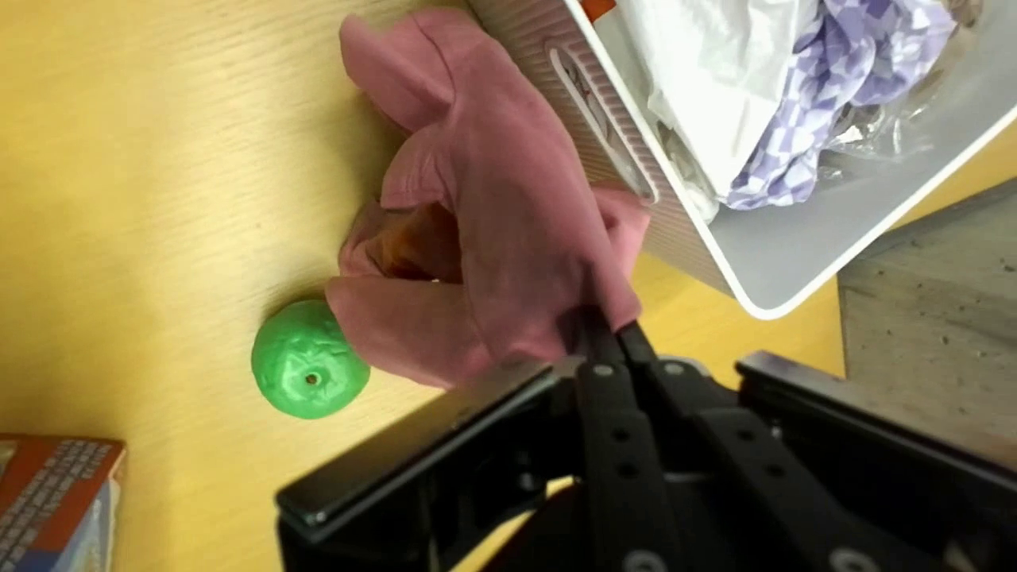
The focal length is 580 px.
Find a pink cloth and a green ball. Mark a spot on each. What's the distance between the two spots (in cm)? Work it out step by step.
Pink cloth: pixel (493, 223), depth ≈ 17.9 cm
Green ball: pixel (312, 374), depth ≈ 36.5 cm
Difference in the image plane ≈ 13.9 cm
Depth difference = 36.5 − 17.9 = 18.6 cm
Straight-line distance = √(difference in the image plane² + depth difference²) = √(13.9² + 18.6²) = 23.2 cm
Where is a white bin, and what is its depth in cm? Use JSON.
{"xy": [771, 251], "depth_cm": 37.9}
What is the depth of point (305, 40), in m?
0.373
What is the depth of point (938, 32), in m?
0.315
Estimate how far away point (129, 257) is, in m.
0.378
